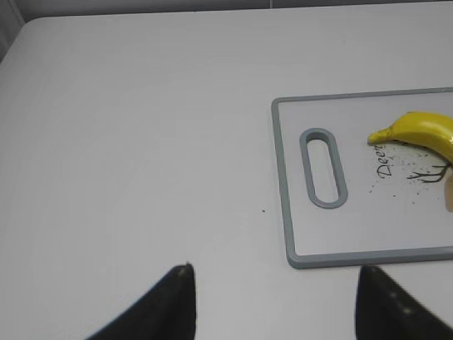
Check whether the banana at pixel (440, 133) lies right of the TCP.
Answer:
yes
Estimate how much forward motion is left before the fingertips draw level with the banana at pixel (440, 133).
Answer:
31.2 centimetres
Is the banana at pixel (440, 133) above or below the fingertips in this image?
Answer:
above
